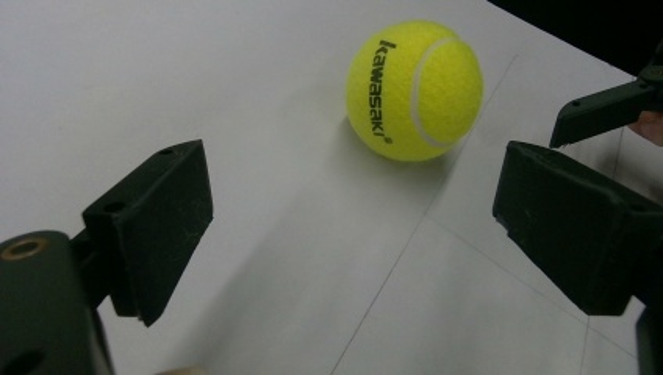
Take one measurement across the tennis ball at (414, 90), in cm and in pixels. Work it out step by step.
True span: about 6.1 cm
Edge pixels: (346, 90), (482, 90)
Apparent span = 482 - 346 = 136 px
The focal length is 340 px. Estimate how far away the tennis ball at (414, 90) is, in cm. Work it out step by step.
Distance from the camera = focal length * true span / apparent span = 340 * 6.1 / 136 = 15.2 cm
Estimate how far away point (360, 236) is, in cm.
16.2
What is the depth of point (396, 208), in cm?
17.5
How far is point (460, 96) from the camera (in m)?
0.144
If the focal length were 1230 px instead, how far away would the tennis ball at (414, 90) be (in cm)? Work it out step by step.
Distance from the camera = focal length * true span / apparent span = 1230 * 6.1 / 136 = 55.2 cm
